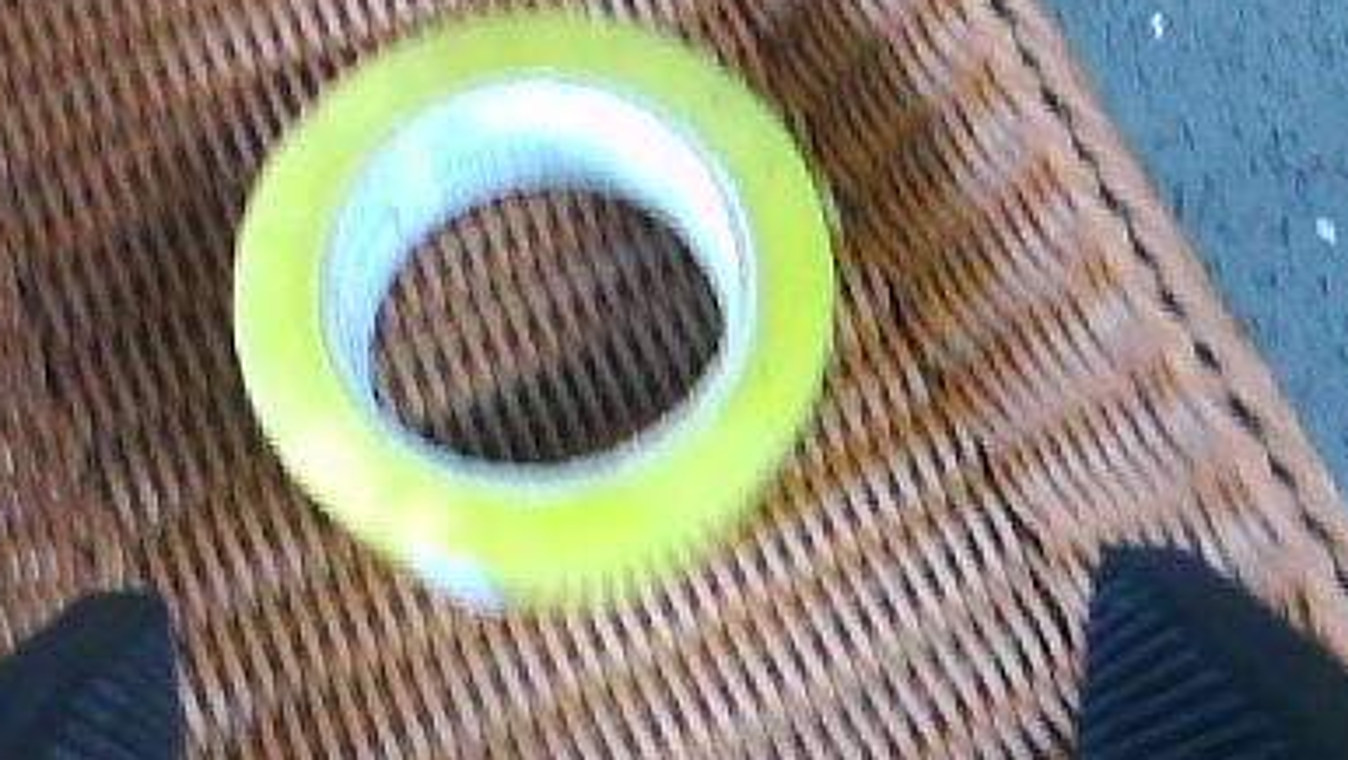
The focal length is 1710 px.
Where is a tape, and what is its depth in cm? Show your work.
Position in the image: (498, 106)
Opposite edges: (369, 544), (696, 55)
Size in pixels = √((696 - 369)² + (544 - 55)²) = 588 px
True size ≈ 11.0 cm
Depth = focal length × true size / size in pixels = 1710 × 11.0 / 588 = 32.0 cm
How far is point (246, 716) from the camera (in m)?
0.335
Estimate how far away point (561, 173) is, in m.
0.353
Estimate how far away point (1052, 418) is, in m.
0.326
